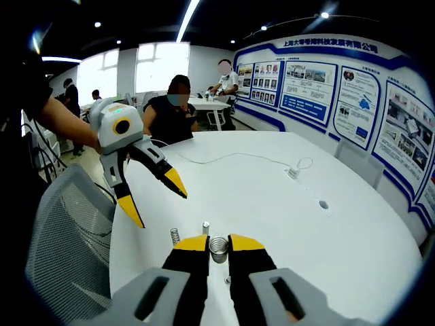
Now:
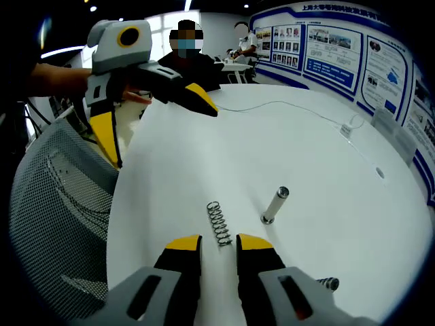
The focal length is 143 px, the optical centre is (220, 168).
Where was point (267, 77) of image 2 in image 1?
[245, 113]
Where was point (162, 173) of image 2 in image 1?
[146, 210]
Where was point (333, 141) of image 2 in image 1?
[276, 185]
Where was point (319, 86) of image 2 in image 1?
[293, 121]
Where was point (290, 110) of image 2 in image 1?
[246, 159]
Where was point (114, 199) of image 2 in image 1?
[114, 223]
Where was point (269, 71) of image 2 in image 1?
[248, 108]
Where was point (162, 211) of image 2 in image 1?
[145, 232]
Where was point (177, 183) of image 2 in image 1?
[155, 217]
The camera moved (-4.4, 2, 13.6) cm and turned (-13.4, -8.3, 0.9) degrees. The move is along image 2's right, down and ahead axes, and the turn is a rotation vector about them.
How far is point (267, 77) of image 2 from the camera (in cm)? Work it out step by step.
Same point in image 1: (245, 113)
Lens distortion: too large to triangulate
Depth ≈ 314.4 cm
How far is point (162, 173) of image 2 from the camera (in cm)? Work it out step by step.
Same point in image 1: (146, 210)
Lens distortion: too large to triangulate
Depth ≈ 21.2 cm
